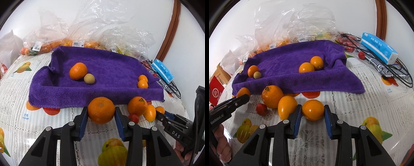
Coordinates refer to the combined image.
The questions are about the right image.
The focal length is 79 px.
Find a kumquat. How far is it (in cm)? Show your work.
Location: (313, 110)
Edge pixels: (301, 110), (324, 110)
Span in the image = 324 − 301 = 23 px
Real span ≈ 3.2 cm
Depth = focal length × real span ÷ span in the image = 79 × 3.2 ÷ 23 = 11.0 cm
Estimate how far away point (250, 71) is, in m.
0.19
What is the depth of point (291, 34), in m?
0.28
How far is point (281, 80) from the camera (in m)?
0.14
